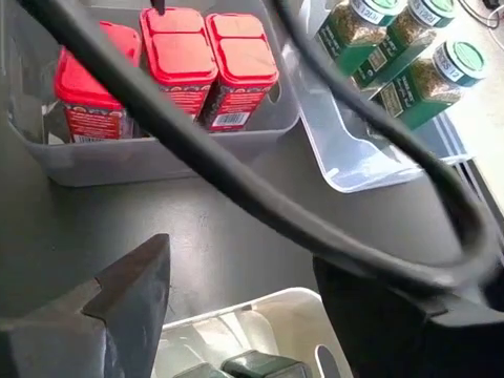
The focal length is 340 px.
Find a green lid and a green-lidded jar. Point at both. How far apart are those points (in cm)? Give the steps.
Green lid: at (457, 57), depth ≈ 28.5 cm
Green-lidded jar: at (352, 32), depth ≈ 30.3 cm
Gap in the image plane ≈ 8.7 cm
Depth gap = 30.3 − 28.5 = 1.8 cm
Distance = √(gap in the image plane² + depth gap²) = √(8.7² + 1.8²) = 8.9 cm
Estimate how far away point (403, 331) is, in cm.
6.5
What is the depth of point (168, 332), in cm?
25.6
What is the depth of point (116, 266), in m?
0.082
